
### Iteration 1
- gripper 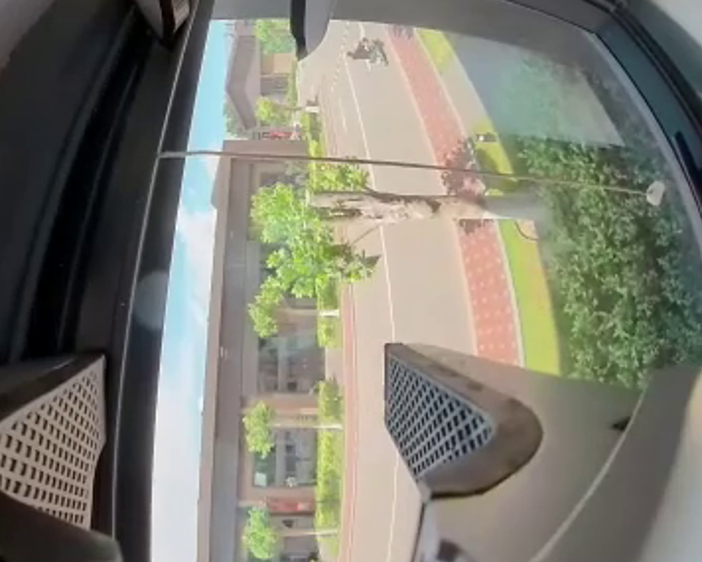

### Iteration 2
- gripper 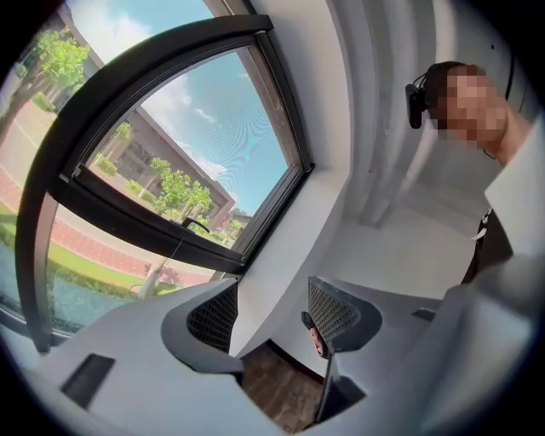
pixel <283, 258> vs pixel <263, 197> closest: Pixel <283, 258>.
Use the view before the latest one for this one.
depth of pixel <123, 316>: 8.8 cm.
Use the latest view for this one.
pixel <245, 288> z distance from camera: 64.4 cm.
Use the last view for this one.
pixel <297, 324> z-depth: 112.9 cm.
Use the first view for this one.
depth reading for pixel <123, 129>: 9.0 cm.
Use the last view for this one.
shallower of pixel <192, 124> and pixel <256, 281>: Pixel <192, 124>.
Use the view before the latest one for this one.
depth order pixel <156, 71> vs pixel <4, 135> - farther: Pixel <156, 71>.
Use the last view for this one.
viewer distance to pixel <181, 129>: 31.8 cm.
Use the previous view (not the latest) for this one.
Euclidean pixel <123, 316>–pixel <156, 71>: 11.8 cm.
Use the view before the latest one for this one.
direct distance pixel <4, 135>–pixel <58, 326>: 7.8 cm.
